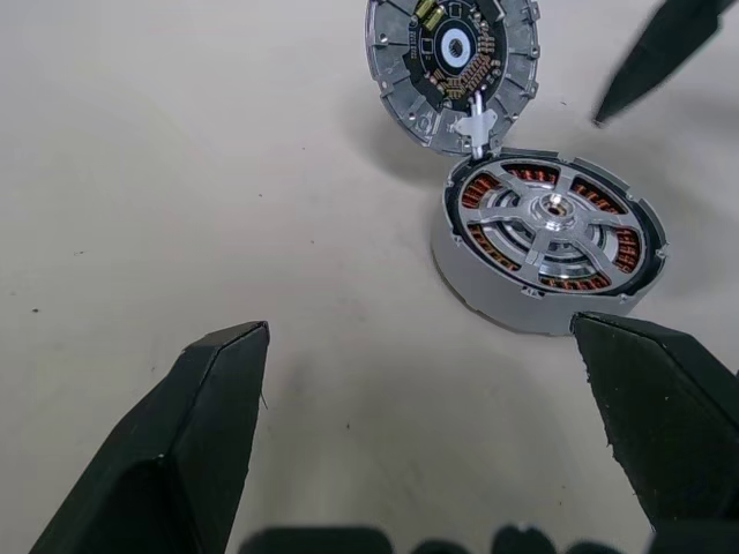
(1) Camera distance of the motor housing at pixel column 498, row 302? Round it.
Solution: 0.17 meters
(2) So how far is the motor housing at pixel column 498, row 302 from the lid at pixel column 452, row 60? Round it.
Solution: 0.11 meters
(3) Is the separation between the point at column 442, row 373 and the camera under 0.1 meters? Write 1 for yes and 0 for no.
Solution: 0
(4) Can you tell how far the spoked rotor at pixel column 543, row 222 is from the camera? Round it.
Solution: 0.19 meters
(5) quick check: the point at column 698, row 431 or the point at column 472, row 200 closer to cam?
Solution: the point at column 698, row 431
